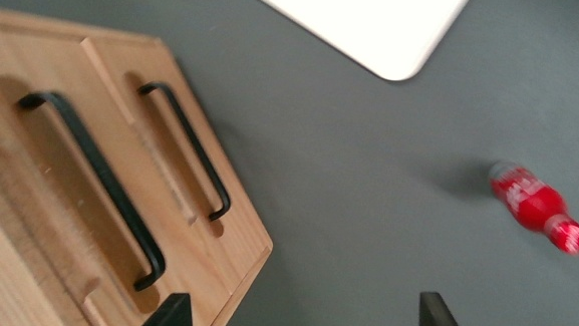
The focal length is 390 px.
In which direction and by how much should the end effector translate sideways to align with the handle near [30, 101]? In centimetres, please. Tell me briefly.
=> It's 20.8 cm to the left.
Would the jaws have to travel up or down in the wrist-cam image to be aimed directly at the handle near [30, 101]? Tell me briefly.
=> Shift up.
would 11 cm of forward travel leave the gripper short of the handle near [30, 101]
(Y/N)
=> Y
